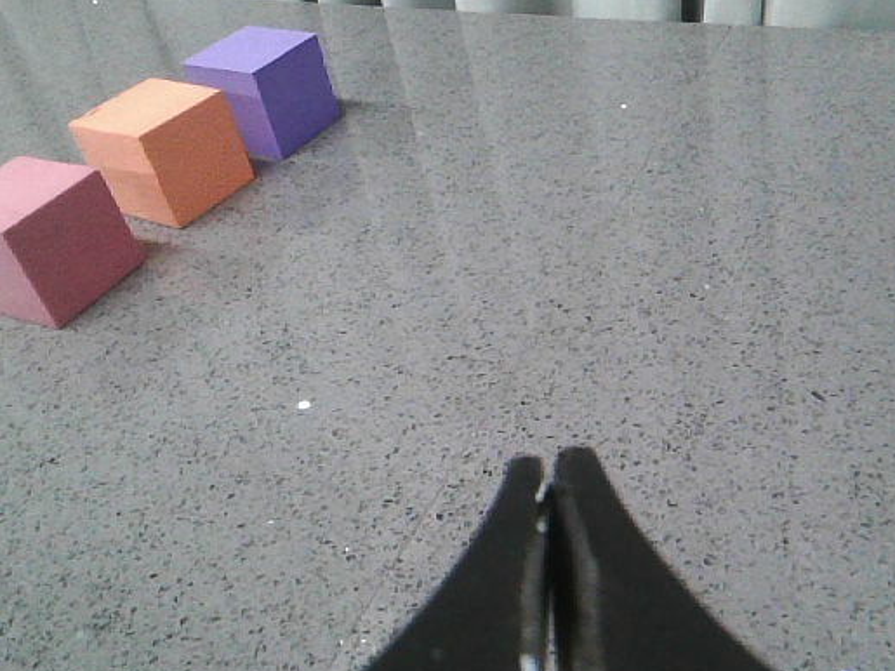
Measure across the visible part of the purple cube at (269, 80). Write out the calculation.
Real size: about 8.2 cm
Endpoints: (235, 33), (312, 138)
Size in the image = sqrt((312 - 235)^2 + (138 - 33)^2) = 130 px
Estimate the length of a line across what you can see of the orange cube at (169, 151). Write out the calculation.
Real size: about 8.3 cm
Endpoints: (130, 88), (206, 209)
Size in the image = sqrt((206 - 130)^2 + (209 - 88)^2) = 143 px
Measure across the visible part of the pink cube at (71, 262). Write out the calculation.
Real size: about 7.8 cm
Endpoints: (71, 164), (71, 318)
Size in the image = 318 - 164 = 154 px
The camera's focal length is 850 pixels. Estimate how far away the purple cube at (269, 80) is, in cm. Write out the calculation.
Distance = focal length * real size / size in the image = 850 * 8.2 / 130 = 53.6 cm
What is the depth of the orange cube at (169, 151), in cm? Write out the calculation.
Distance = focal length * real size / size in the image = 850 * 8.3 / 143 = 49.3 cm
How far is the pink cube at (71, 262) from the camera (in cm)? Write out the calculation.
Distance = focal length * real size / size in the image = 850 * 7.8 / 154 = 43.1 cm
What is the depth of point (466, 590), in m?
0.08
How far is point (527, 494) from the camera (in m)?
0.10
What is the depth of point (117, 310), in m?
0.44
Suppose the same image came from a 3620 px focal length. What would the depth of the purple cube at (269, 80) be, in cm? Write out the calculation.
Distance = focal length * real size / size in the image = 3620 * 8.2 / 130 = 228.3 cm
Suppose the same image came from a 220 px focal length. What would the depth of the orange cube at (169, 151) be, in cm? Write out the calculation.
Distance = focal length * real size / size in the image = 220 * 8.3 / 143 = 12.8 cm
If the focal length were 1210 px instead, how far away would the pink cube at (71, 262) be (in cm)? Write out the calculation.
Distance = focal length * real size / size in the image = 1210 * 7.8 / 154 = 61.3 cm
